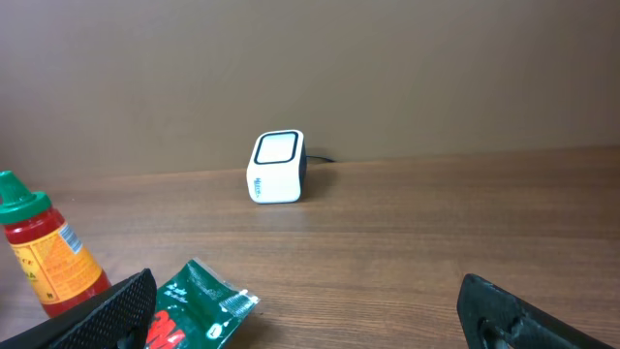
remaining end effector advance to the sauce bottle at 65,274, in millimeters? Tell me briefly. About 169 mm, forward only.
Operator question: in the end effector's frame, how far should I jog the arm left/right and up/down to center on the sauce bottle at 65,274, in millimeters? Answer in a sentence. You'd move 244 mm left and 152 mm down.
